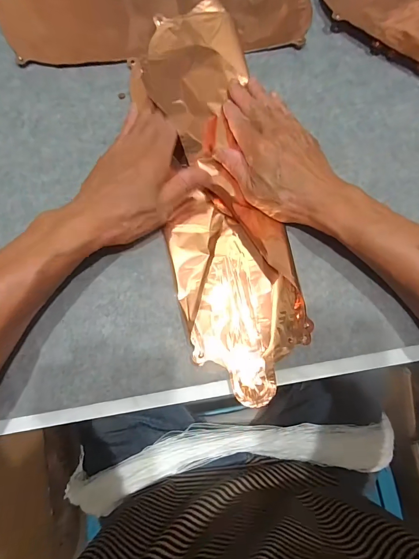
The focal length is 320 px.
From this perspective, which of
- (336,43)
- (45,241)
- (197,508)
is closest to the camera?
(45,241)

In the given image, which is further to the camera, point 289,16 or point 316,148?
point 289,16

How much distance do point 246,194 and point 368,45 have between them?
25.3cm

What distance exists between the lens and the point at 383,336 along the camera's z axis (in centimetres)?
32.0

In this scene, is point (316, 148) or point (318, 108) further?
point (318, 108)

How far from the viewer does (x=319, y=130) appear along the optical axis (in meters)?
0.363

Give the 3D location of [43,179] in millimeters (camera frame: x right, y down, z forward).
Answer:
(-179, -108, 351)

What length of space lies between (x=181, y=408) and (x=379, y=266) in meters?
0.389

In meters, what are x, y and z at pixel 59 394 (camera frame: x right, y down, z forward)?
(-0.140, 0.107, 0.303)

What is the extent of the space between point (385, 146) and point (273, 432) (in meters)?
0.411

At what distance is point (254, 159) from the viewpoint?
315mm

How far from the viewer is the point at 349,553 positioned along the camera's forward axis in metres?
0.271

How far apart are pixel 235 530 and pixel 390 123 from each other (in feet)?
1.484

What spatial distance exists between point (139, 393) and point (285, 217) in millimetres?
222

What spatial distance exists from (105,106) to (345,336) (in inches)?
14.19

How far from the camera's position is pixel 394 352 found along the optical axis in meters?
0.323

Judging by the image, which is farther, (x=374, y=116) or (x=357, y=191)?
(x=374, y=116)

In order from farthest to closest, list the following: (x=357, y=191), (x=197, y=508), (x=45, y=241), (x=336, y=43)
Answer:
(x=336, y=43) → (x=197, y=508) → (x=357, y=191) → (x=45, y=241)

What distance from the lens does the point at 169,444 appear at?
1.546ft

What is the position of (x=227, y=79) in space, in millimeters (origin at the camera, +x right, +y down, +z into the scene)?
(21, -229, 369)

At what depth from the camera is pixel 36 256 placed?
267 millimetres

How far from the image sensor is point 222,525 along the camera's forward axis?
30.7 cm

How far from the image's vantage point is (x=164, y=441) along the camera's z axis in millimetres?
476
